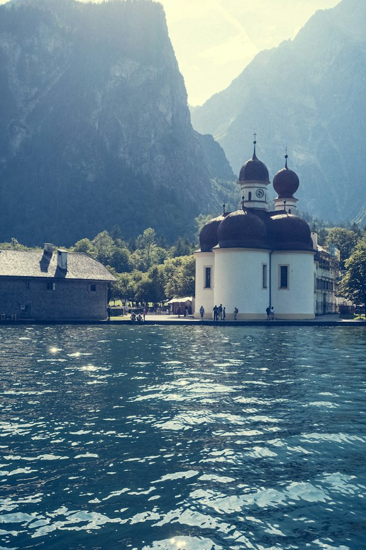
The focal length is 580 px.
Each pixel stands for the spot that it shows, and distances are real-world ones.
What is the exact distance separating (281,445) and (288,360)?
54.6ft

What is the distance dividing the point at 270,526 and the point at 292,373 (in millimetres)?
16508

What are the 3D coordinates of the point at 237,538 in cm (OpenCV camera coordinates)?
(74, 362, 783)

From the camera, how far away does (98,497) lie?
9310mm

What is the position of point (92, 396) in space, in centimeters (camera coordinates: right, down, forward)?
(-292, 394, 1855)

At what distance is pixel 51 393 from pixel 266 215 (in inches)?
2329

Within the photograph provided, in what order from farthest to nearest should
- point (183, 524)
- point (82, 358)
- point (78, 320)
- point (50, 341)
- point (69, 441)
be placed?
1. point (78, 320)
2. point (50, 341)
3. point (82, 358)
4. point (69, 441)
5. point (183, 524)

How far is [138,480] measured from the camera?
10261 mm

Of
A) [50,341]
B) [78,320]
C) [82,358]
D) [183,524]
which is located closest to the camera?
[183,524]

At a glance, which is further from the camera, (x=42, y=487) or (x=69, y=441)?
(x=69, y=441)

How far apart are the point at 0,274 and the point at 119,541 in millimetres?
61511

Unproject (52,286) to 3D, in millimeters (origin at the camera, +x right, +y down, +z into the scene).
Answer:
(-15467, 1360, 68522)

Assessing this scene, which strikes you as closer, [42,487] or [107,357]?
[42,487]

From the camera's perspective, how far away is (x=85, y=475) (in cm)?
1041

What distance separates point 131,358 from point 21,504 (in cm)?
2143

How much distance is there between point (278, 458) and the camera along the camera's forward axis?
461 inches

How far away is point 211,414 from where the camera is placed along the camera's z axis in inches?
632

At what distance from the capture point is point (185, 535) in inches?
312

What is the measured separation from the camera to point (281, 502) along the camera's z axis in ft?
30.2

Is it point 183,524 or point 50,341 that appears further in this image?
point 50,341

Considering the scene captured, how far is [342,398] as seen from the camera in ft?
61.5

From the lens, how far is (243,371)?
2525 centimetres

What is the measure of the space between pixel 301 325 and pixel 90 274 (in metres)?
26.5
